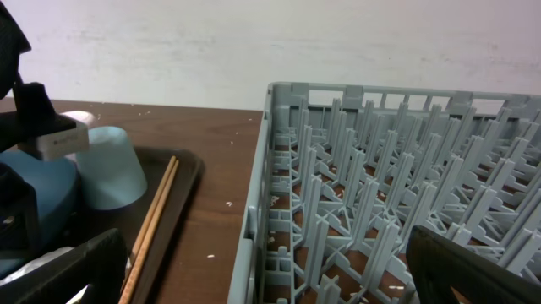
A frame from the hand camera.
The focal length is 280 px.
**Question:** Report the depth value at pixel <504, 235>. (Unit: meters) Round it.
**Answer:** I'd say 0.31 m.

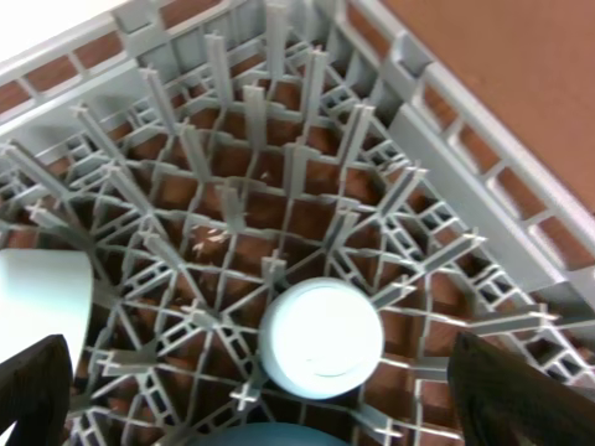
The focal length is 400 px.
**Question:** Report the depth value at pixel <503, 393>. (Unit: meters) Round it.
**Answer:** I'd say 0.07 m.

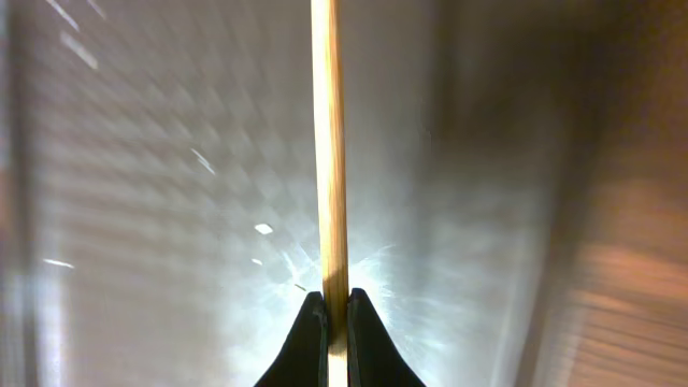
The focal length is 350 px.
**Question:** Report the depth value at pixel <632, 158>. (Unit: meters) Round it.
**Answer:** I'd say 0.13 m.

